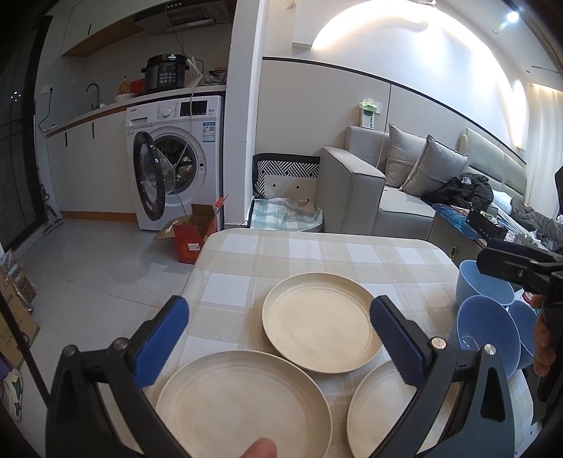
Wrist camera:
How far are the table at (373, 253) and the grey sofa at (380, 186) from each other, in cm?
Around 58.3 centimeters, point to point.
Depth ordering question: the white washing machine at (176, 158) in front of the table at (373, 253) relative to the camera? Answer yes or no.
No
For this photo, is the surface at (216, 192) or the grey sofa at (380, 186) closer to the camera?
The nearer one is the grey sofa at (380, 186).
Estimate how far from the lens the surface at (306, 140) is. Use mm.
Around 1569 millimeters.
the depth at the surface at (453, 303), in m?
0.354 meters.
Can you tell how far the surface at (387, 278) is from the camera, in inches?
Depth: 17.0 inches.
